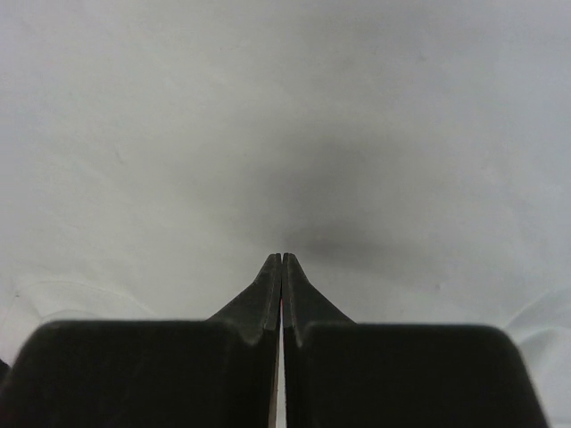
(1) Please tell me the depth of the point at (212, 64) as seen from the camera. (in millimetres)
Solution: 132 millimetres.
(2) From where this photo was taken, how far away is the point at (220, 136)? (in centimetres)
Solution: 14.6 centimetres.
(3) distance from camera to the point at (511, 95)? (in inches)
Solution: 4.4 inches.
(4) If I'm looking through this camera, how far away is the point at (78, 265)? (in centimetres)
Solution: 21.5 centimetres.
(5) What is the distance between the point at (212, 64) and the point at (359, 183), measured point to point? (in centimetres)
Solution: 7.3 centimetres.
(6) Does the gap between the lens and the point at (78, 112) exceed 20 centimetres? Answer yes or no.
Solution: No.
